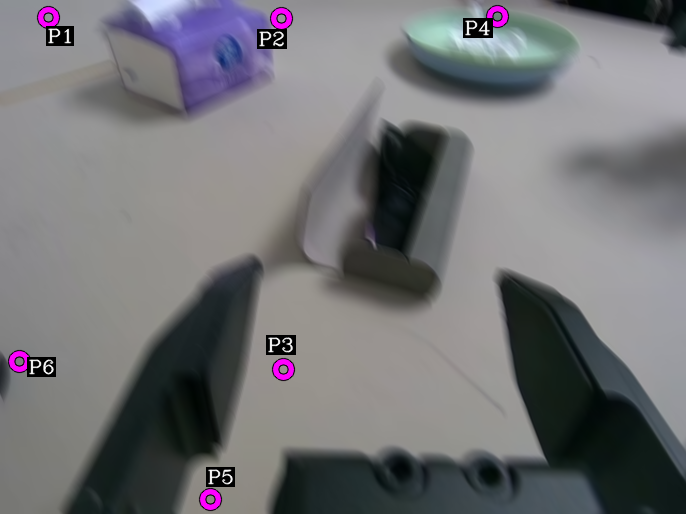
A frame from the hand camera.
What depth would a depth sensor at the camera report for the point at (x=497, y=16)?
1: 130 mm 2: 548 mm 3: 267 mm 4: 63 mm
2
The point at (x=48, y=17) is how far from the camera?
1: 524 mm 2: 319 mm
1
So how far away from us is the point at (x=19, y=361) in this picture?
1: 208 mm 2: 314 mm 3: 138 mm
1
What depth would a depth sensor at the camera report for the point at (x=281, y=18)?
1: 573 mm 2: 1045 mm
1
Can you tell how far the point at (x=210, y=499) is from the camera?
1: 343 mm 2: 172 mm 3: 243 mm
2
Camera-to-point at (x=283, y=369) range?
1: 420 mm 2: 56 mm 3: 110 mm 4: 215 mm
4
